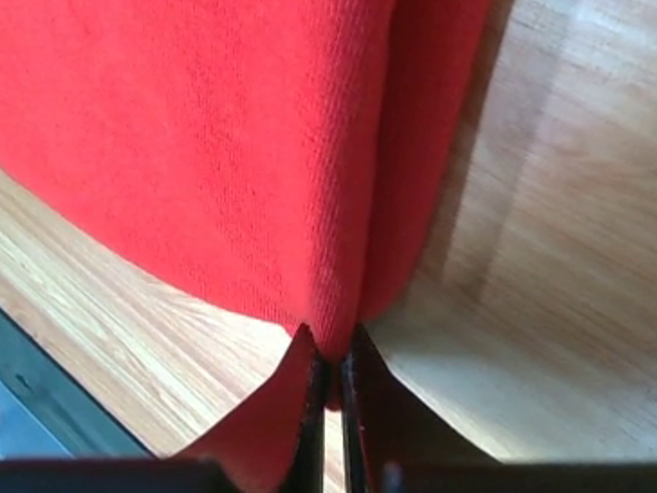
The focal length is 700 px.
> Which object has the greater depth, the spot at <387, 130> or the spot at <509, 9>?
spot at <387, 130>
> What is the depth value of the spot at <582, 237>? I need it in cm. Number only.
9.5
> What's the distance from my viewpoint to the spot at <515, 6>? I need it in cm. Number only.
8.3
